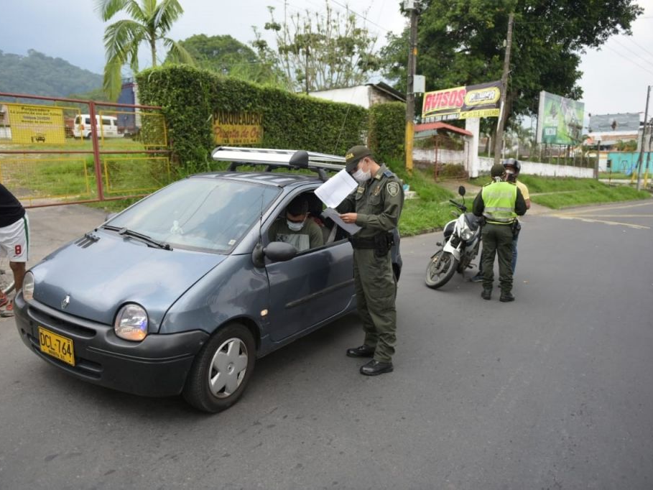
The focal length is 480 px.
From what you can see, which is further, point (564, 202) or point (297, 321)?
point (564, 202)

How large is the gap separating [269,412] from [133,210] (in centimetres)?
207

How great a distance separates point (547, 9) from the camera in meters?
27.6

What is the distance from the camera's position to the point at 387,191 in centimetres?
369

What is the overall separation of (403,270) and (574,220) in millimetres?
10892

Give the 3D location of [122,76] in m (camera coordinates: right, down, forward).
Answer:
(-6.12, -5.05, 14.24)

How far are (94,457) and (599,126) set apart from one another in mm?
70103

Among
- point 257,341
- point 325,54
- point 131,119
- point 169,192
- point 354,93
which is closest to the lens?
point 257,341

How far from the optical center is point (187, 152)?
10.6m

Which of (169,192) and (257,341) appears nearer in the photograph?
(257,341)

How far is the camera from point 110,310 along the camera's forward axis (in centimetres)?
277

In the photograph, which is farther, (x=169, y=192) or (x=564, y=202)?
(x=564, y=202)

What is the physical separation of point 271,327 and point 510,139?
3347cm

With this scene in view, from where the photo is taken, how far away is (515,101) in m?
30.0

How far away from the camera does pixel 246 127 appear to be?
12.0 m

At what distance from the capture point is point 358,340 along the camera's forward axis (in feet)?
14.7

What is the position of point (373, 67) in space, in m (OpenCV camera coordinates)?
(2.80, -10.45, 28.15)

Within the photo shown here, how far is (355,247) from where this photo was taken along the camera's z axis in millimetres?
3846

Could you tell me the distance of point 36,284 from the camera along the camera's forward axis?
3.13m

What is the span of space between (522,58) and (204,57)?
810 inches

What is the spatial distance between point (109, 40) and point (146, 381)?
13393 millimetres

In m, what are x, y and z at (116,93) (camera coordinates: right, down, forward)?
(-6.37, -4.57, 14.35)

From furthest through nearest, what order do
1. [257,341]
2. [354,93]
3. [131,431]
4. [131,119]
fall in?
[354,93]
[131,119]
[257,341]
[131,431]
